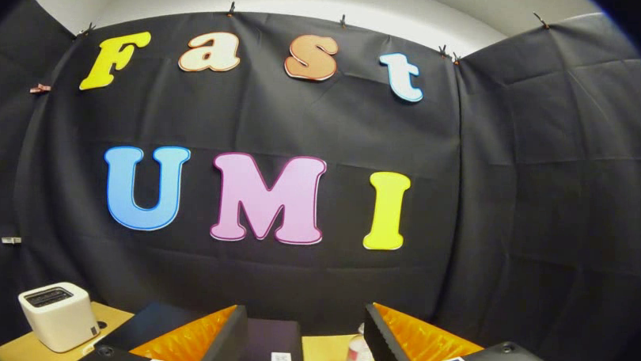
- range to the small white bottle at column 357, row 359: 40.9 centimeters
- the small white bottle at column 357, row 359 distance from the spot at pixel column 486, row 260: 70.7 centimeters
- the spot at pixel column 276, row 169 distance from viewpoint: 81.1 centimeters
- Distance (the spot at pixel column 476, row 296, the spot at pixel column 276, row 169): 94.6 centimeters
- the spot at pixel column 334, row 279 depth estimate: 80.5 centimeters
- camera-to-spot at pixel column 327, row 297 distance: 79.2 centimeters
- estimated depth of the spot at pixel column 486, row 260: 81.8 centimeters
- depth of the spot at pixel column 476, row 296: 79.5 centimeters
